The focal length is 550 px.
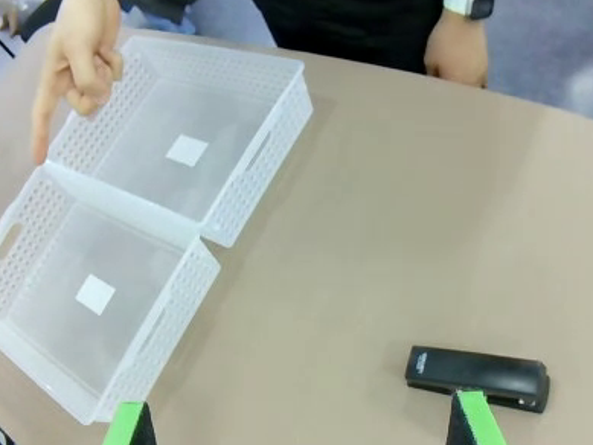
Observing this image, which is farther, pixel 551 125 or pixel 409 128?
pixel 409 128

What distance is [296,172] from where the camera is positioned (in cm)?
60.4

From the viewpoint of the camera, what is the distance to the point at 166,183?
2.170ft

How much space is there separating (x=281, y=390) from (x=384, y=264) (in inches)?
6.05

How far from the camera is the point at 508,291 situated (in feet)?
1.53

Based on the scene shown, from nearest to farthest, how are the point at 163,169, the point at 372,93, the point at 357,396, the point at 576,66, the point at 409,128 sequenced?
the point at 357,396 < the point at 409,128 < the point at 372,93 < the point at 163,169 < the point at 576,66

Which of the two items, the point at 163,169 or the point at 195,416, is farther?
the point at 163,169

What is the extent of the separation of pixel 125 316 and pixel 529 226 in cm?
43.2

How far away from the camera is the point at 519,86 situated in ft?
5.43

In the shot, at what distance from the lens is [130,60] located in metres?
0.71

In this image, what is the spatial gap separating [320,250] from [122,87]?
37.8cm

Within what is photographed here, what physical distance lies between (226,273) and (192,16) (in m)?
2.10

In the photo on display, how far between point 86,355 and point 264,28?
1858 millimetres

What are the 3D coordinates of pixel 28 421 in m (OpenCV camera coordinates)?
(-0.318, 0.231, 0.572)

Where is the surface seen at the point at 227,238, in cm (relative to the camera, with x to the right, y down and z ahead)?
(-7.2, 1.7, 57.9)

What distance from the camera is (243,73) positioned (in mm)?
645

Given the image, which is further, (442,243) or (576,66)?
(576,66)

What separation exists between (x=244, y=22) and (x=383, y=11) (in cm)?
169.6

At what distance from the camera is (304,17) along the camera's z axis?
0.74 meters

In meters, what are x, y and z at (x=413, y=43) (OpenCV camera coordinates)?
(0.161, -0.248, 0.726)

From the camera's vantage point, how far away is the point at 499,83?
1.69 metres

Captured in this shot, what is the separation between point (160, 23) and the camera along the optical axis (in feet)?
7.25

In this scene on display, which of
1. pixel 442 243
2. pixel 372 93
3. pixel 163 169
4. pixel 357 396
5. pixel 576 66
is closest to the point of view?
pixel 357 396
